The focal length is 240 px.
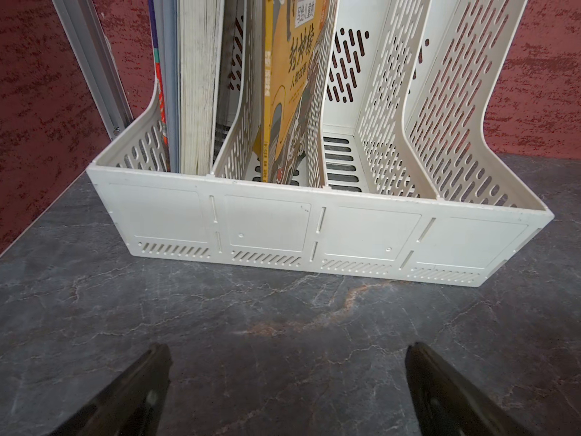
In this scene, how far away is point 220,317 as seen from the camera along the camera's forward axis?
19.1cm

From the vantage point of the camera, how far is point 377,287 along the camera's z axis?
22.3 cm

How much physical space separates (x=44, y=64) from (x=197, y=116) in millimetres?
250

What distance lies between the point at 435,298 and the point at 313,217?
0.139 meters

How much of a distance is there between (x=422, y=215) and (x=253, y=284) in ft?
0.470

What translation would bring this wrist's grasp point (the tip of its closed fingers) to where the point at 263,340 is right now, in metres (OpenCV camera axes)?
(-0.019, 0.036, 0.088)

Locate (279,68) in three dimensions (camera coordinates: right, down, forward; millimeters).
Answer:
(-7, -86, 150)

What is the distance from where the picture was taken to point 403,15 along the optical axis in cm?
25.6

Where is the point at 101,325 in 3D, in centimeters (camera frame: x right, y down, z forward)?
(-14.0, 7.4, 17.9)

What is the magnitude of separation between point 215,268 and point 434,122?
31.4cm

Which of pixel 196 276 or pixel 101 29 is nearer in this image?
pixel 196 276

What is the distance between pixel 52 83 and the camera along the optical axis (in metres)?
0.301

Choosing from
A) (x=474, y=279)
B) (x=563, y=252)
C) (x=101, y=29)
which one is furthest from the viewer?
(x=101, y=29)

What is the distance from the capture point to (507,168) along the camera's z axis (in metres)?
0.209

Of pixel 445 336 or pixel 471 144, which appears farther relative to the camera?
pixel 471 144

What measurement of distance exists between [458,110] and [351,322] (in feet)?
0.811

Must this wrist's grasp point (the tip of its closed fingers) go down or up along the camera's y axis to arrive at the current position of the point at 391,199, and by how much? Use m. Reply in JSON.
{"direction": "up", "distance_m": 0.062}

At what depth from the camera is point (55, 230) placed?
0.231 metres

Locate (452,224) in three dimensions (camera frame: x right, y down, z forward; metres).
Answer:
(0.119, 0.005, 0.180)

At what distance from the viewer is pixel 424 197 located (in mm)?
188

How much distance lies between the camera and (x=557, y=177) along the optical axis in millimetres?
386

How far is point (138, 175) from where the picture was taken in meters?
0.160

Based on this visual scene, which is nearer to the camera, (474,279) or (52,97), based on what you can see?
(474,279)

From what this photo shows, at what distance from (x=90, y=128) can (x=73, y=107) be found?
1.46 inches

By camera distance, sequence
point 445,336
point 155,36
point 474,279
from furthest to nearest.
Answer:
point 474,279, point 445,336, point 155,36

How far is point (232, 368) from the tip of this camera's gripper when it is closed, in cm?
9.6

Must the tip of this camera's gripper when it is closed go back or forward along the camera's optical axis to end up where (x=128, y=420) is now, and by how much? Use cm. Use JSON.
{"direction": "back", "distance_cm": 2.2}
